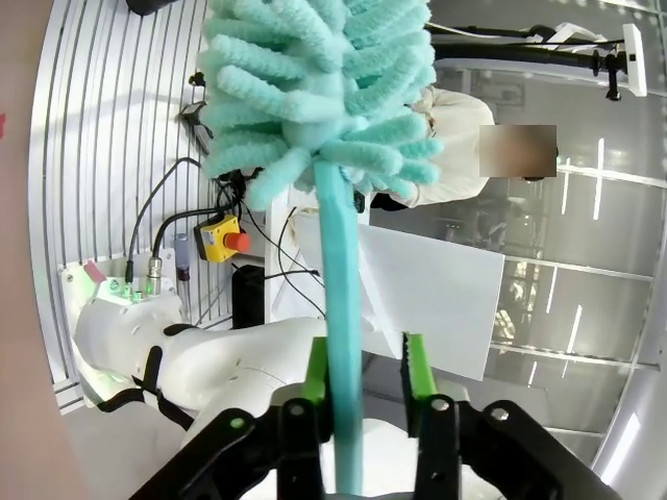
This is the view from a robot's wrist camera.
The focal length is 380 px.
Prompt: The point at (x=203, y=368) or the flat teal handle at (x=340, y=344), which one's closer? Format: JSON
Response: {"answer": "flat teal handle at (x=340, y=344)"}

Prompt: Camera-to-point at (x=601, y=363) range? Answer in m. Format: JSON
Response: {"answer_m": 2.08}

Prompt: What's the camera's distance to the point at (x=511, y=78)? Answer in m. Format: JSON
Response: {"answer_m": 2.11}

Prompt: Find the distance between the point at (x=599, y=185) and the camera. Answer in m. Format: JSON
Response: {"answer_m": 1.96}

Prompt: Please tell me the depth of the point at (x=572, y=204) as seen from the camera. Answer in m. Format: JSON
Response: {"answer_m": 2.07}

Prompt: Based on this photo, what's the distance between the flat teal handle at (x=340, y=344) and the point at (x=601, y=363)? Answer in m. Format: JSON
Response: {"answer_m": 2.79}

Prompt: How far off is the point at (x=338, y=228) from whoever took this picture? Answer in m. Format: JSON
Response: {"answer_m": 0.11}

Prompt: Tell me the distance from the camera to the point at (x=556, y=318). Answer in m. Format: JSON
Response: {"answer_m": 2.22}

